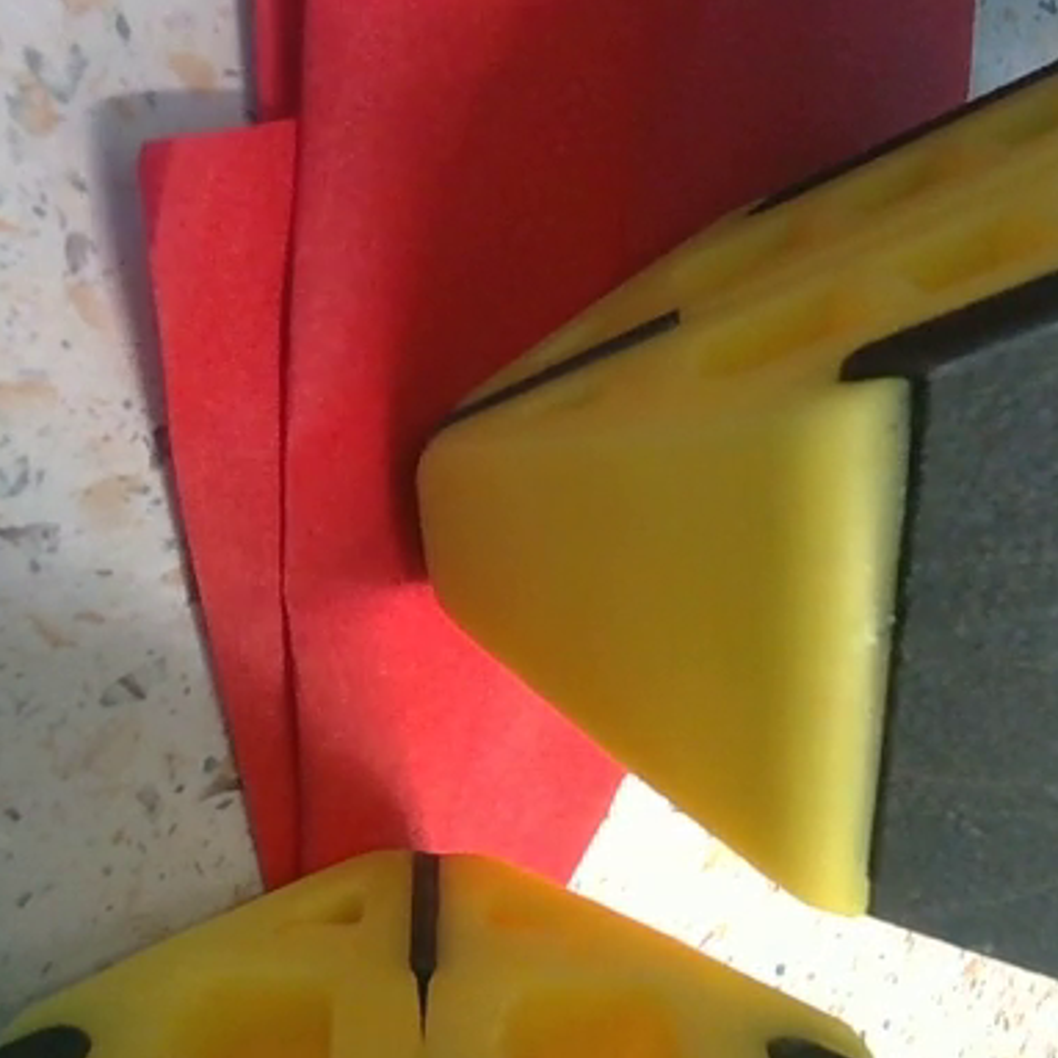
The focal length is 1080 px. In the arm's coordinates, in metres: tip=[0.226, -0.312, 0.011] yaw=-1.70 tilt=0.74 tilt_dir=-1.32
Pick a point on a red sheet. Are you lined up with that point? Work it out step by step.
Red sheet: pixel (573, 56)
Where the gripper would land if it went straight down: (413, 904)
Gap right in the image ≈ 0.016 m
Gap up in the image ≈ 0.072 m
Image right, in the arm's axes = (cos(yaw), sin(yaw)) = (cos(-1.70), sin(-1.70)) = (-0.129, -0.992)
Image up, in the arm's axes = (-sin(yaw), cos(yaw)) = (0.992, -0.129)
Move = gap right * image right + gap up * image up = 0.016 * (-0.129, -0.992) + 0.072 * (0.992, -0.129) = (0.069, -0.025) m
Target = tip + move = (0.226, -0.312) + (0.069, -0.025) = (0.295, -0.337) m
Length of the move = sqrt(0.069^2 + (-0.025)^2) = 0.073 m
Lined up (within 0.02 m)? 0.073 >= 0.02, so no
